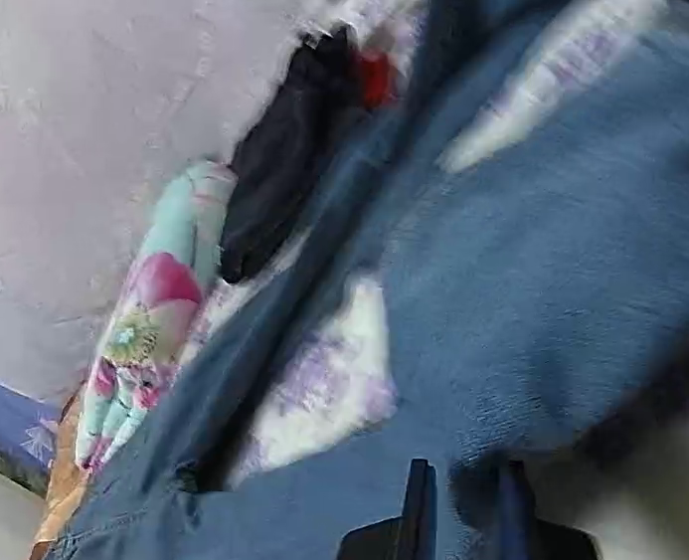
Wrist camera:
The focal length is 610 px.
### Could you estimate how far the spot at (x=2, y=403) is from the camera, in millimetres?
1646

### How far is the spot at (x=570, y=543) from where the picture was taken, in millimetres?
86

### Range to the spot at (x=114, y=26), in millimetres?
887

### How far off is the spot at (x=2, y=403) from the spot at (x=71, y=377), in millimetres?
441

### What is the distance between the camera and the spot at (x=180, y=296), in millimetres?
846

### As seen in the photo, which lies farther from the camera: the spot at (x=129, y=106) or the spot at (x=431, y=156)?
spot at (x=129, y=106)

